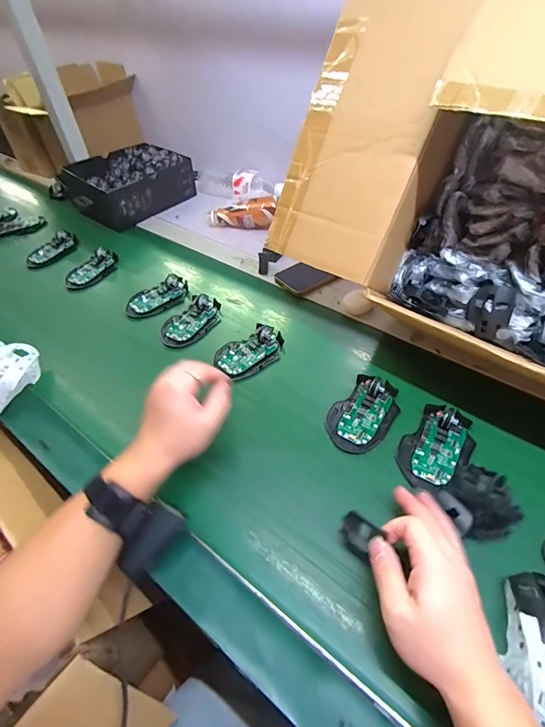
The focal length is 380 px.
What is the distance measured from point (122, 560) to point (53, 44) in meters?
0.940

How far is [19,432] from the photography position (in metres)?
0.521

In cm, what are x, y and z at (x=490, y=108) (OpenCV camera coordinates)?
(19.7, -23.0, 34.6)

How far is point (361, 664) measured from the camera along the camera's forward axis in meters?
0.332

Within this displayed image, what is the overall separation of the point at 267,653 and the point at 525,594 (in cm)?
23.2

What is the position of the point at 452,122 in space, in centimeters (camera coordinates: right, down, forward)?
(21.9, -29.3, 46.5)

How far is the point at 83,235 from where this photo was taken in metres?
0.855

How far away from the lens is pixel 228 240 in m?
0.824

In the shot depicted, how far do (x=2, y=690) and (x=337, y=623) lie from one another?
0.931 ft

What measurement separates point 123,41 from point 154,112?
18.5 centimetres

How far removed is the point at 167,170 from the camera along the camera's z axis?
2.802ft

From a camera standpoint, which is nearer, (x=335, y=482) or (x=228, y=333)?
(x=335, y=482)

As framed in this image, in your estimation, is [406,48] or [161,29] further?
[161,29]

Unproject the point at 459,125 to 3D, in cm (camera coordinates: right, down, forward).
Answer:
(22.9, -29.1, 46.8)

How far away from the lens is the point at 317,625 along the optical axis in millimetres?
356

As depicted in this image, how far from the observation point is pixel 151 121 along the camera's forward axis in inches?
41.92

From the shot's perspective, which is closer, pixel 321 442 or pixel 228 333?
pixel 321 442

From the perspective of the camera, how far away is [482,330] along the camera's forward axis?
1.577ft

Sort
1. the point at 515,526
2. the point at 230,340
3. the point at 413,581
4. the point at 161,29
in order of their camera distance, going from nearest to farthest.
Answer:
1. the point at 413,581
2. the point at 515,526
3. the point at 230,340
4. the point at 161,29

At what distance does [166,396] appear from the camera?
407 millimetres

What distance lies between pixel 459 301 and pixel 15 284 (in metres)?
0.945

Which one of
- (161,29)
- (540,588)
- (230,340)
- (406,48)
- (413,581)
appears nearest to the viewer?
(413,581)

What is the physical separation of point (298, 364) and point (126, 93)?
830 millimetres
